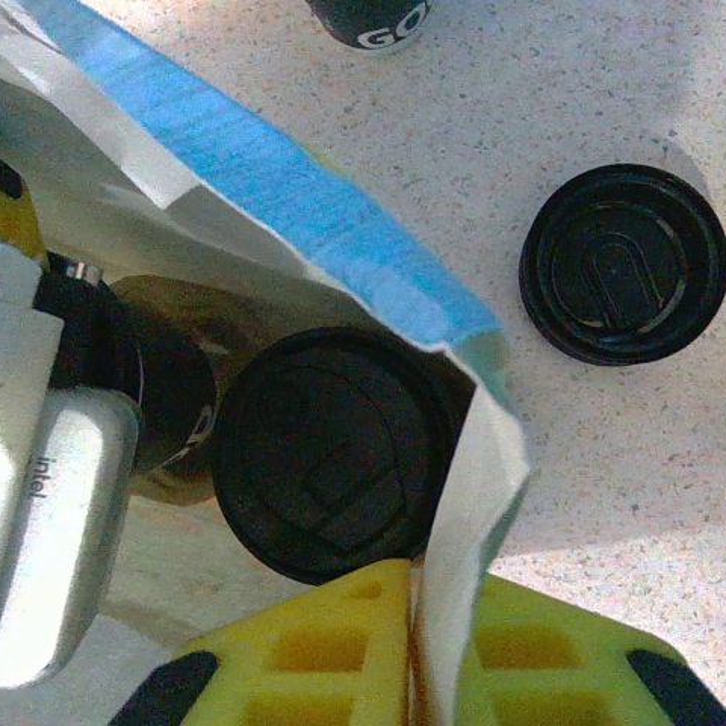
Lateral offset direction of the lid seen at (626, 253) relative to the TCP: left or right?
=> I'm going with right.
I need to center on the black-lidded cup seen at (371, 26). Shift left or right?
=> left
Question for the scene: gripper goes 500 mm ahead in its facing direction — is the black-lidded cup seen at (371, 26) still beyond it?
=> Nope
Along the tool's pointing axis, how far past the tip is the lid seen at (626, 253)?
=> 20.7 cm more.
